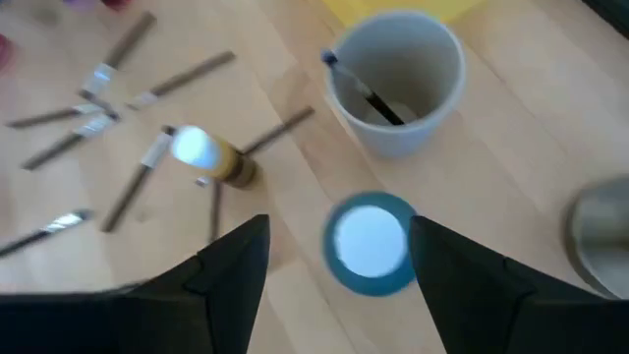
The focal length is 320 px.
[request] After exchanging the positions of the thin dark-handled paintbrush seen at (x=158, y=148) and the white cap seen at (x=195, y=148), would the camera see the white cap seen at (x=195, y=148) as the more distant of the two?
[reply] yes
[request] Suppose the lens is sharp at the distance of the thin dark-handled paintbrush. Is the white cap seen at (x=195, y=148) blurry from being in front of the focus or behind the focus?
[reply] in front of the focus
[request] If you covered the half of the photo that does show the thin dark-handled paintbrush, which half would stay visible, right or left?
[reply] right
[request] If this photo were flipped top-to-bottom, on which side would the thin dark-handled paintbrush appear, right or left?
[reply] left
